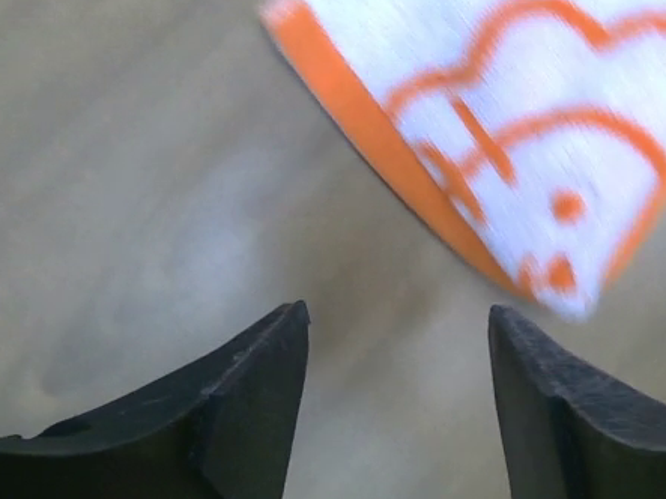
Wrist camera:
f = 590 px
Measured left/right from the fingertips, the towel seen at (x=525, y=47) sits 4.0 cm right.
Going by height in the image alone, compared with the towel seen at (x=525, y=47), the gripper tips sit lower.
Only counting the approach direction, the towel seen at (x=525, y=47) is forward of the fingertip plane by 8.7 cm.
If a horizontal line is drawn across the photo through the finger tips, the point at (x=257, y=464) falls below it.
